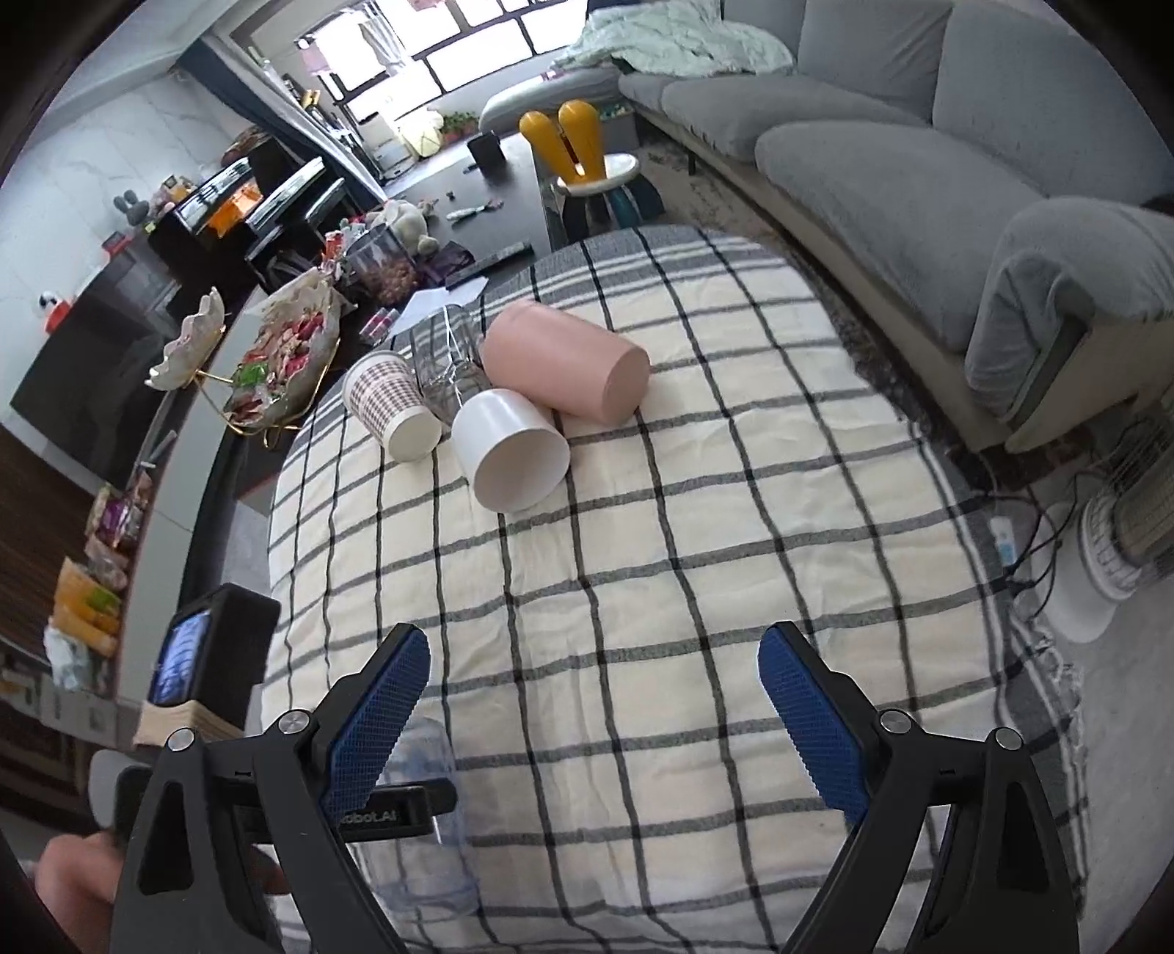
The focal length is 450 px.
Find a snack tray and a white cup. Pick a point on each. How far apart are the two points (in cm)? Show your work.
Snack tray: pixel (279, 359), depth ≈ 60.0 cm
White cup: pixel (511, 457), depth ≈ 27.2 cm
Gap across the image ≈ 52.6 cm
Depth gap = 60.0 - 27.2 = 32.8 cm
Total distance = √(gap across the image² + depth gap²) = √(52.6² + 32.8²) = 62.0 cm
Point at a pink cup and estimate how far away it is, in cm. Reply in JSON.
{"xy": [563, 363], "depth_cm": 28.1}
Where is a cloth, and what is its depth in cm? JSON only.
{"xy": [734, 551], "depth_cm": 25.1}
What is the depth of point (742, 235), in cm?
111.3
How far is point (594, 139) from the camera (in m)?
0.910
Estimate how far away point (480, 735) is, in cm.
24.6
